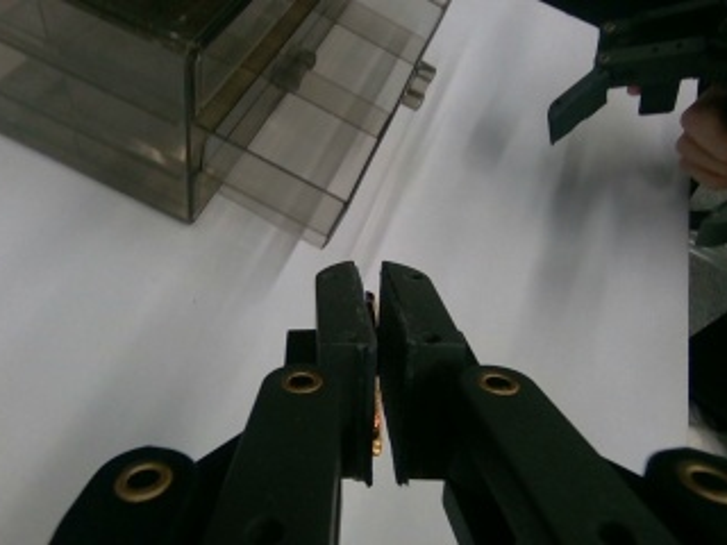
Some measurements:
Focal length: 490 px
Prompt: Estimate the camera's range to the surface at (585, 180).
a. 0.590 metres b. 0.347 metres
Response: b. 0.347 metres

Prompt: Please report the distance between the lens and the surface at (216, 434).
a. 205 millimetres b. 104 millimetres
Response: a. 205 millimetres

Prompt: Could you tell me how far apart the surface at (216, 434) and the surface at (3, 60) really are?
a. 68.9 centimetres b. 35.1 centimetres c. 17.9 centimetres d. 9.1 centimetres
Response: c. 17.9 centimetres

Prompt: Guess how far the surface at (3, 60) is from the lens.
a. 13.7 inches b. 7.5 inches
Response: b. 7.5 inches

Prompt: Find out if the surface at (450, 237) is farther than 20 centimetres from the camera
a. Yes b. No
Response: a. Yes

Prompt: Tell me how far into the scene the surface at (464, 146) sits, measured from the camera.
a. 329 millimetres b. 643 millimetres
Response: a. 329 millimetres

